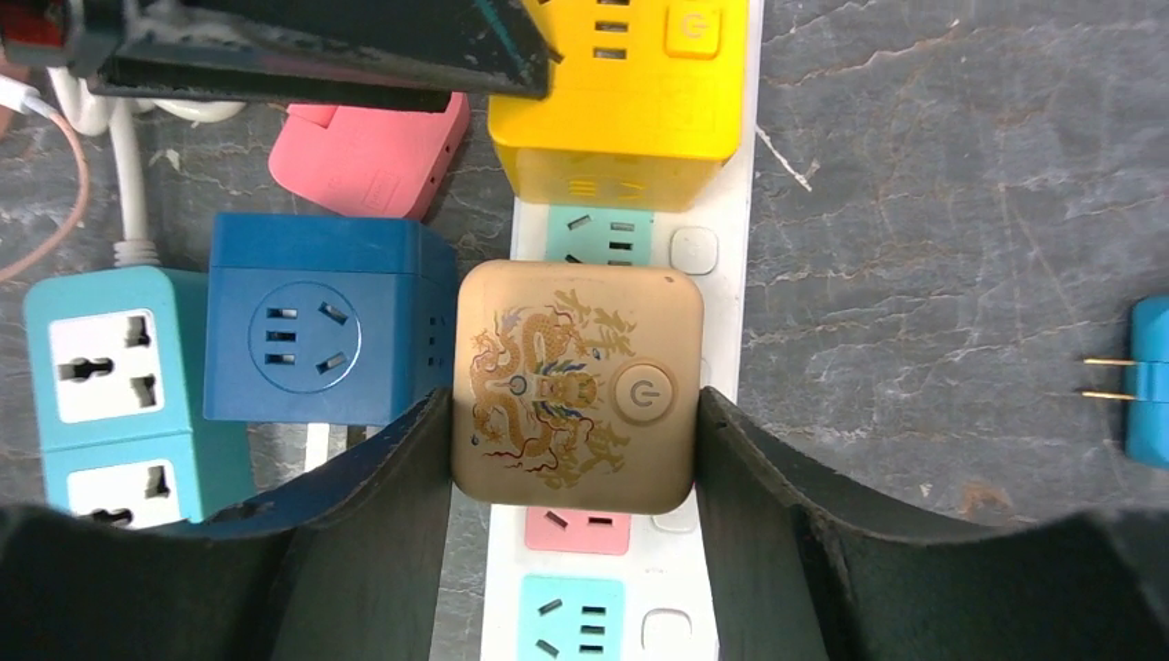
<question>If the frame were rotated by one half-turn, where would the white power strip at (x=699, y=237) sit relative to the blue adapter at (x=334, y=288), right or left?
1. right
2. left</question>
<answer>2</answer>
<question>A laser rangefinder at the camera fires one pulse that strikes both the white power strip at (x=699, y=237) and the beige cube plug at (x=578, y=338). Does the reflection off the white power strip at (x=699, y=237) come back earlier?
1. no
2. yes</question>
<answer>1</answer>
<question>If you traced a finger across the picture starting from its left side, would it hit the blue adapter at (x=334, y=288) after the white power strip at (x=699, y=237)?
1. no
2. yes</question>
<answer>1</answer>
